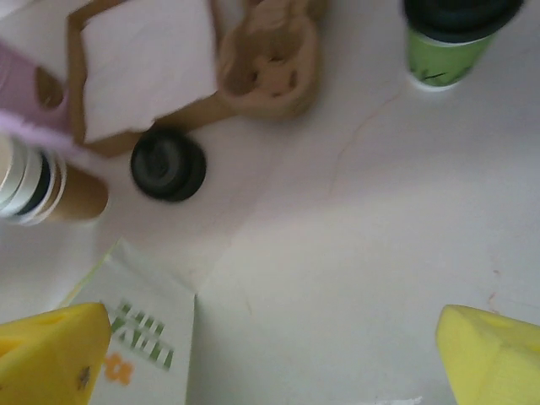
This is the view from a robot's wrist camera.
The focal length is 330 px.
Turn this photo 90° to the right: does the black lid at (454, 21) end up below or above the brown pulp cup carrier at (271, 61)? Below
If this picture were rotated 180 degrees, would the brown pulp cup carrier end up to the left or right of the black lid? Right
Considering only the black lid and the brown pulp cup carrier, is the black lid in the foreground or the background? The foreground
